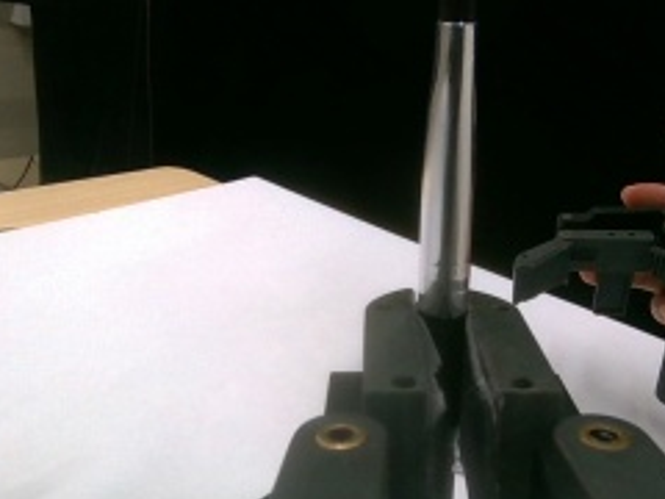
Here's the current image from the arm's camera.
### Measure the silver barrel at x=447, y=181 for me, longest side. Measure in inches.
about 1.7 inches

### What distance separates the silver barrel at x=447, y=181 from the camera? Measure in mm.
about 88 millimetres

